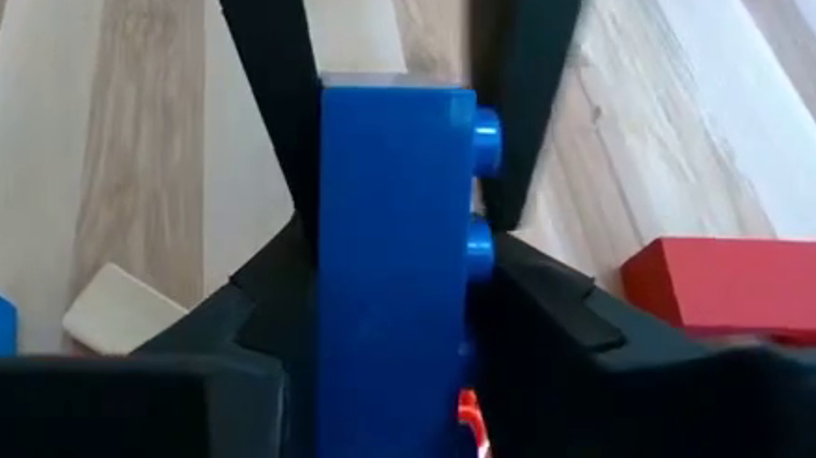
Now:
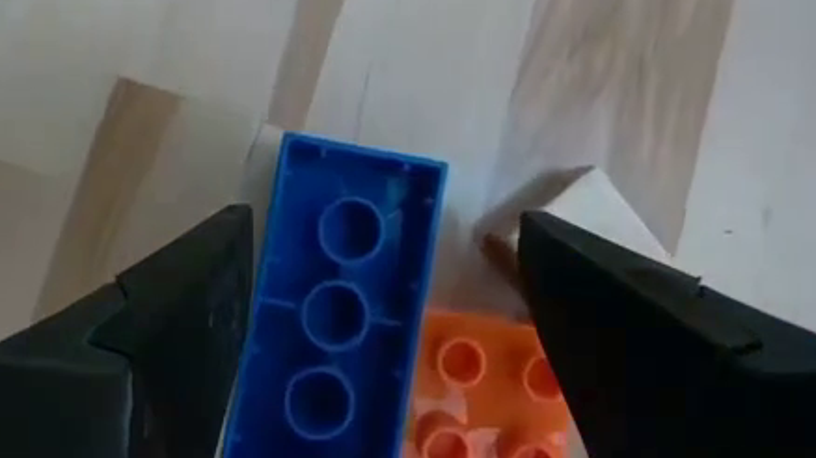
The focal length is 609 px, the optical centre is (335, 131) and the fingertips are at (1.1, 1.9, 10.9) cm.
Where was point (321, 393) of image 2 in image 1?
out of view
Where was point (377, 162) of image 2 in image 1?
out of view
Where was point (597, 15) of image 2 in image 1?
[121, 177]
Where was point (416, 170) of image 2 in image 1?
out of view
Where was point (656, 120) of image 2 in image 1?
[171, 223]
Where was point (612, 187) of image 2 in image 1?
[126, 273]
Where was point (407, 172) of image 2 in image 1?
out of view
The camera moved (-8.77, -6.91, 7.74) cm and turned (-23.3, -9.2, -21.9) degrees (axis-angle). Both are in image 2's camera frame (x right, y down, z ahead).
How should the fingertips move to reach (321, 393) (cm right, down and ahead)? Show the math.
Match in image 1: out of view, so can't triangulate
Depth ≈ 10.7 cm
Right of the camera = (x − centre x) × depth / focal length = (321 − 335) × 10.7 / 609 = -0.2 cm
Down from the camera = (y − centre y) × depth / focal length = (393 − 131) × 10.7 / 609 = 4.6 cm
From the fingertips = (right, down, depth) − fingertips = (-0.2, 4.6, 10.7) − (1.1, 1.9, 10.9) = (-1.3, 2.7, -0.2) cm
Would closing now pinch that exact spot? no
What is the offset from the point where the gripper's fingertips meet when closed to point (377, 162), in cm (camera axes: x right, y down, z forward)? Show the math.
Match in image 1: out of view, so can't triangulate
Depth ≈ 11.3 cm
Right of the camera = (x − centre x) × depth / focal length = (377 − 335) × 11.3 / 609 = 0.8 cm
Down from the camera = (y − centre y) × depth / focal length = (162 − 131) × 11.3 / 609 = 0.6 cm
From the fingertips = (right, down, depth) − fingertips = (0.8, 0.6, 11.3) − (1.1, 1.9, 10.9) = (-0.3, -1.3, 0.4) cm
Would closing now pinch that exact spot? maybe
